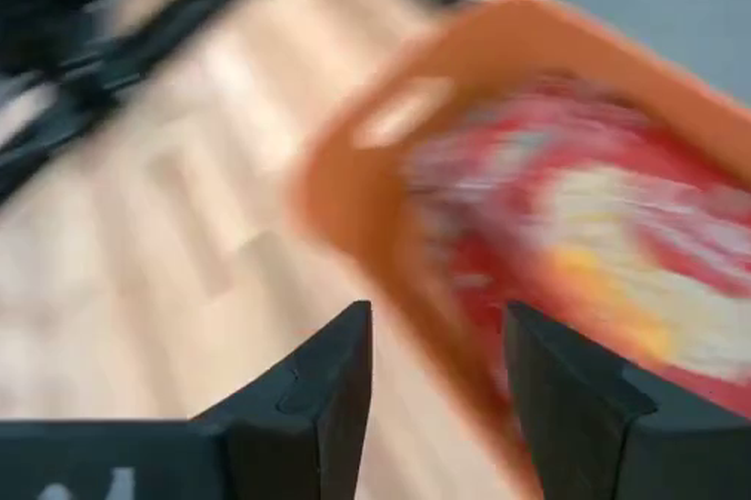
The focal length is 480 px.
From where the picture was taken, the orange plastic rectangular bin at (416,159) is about 12 inches away.
